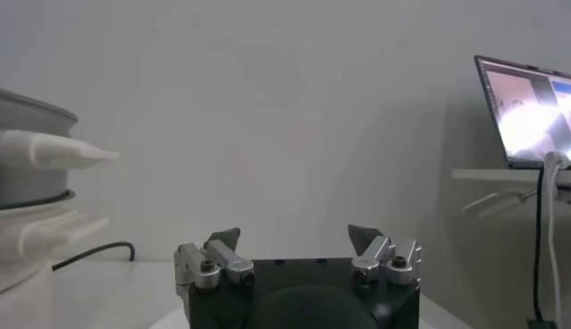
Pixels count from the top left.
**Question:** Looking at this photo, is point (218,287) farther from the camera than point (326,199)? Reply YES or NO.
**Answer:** NO

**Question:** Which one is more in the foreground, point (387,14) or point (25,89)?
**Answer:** Point (25,89) is closer.

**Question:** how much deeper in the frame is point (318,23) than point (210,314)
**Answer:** 47.3 cm.

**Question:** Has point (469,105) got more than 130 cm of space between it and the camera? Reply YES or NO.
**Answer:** NO

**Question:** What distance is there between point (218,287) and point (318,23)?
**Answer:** About 58.2 cm, straight-line.

